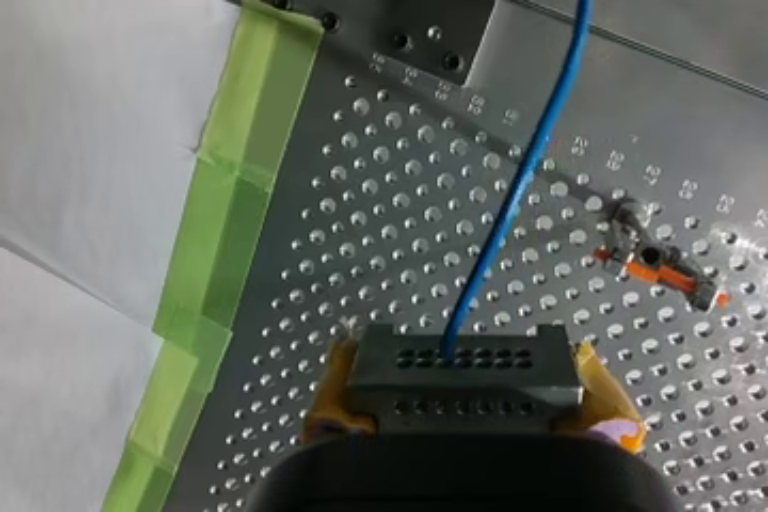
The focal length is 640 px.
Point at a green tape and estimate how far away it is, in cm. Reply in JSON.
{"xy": [278, 37], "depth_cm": 36.1}
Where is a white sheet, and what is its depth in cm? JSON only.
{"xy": [77, 350], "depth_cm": 43.5}
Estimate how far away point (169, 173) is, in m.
0.39
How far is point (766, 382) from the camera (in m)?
0.35
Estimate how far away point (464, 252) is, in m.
0.36
